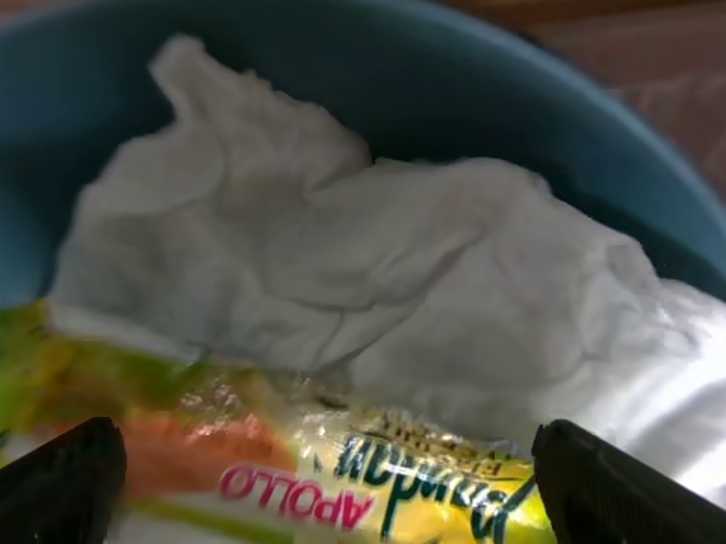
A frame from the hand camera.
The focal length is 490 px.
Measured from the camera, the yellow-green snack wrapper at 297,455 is 10 cm away.
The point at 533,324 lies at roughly 10 cm from the camera.
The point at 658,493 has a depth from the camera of 6 cm.
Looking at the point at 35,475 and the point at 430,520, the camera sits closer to the point at 35,475.
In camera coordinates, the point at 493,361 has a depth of 10 cm.
